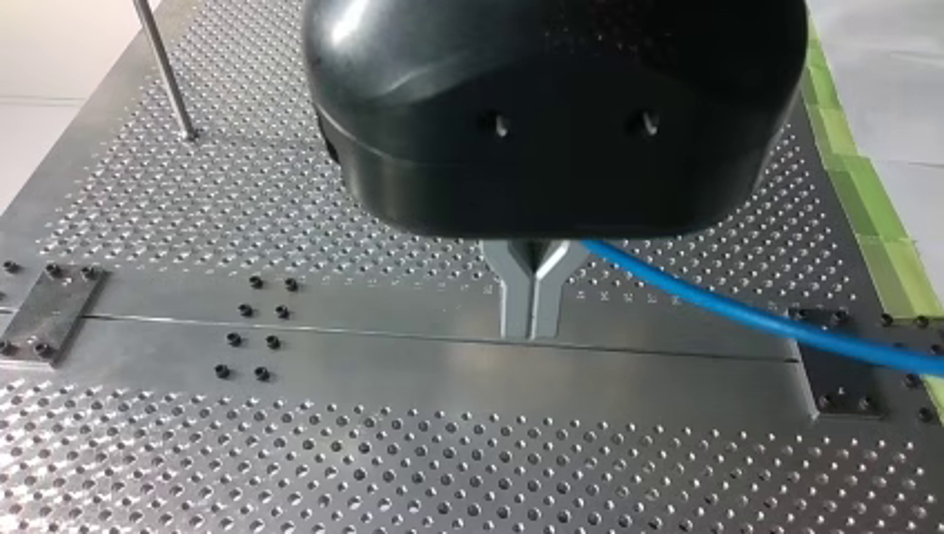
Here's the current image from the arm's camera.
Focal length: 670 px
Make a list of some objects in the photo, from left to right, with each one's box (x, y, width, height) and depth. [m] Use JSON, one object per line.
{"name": "metal bracket plate", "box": [0, 265, 107, 100], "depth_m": 0.536}
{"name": "metal rod", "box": [134, 0, 62, 140], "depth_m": 0.686}

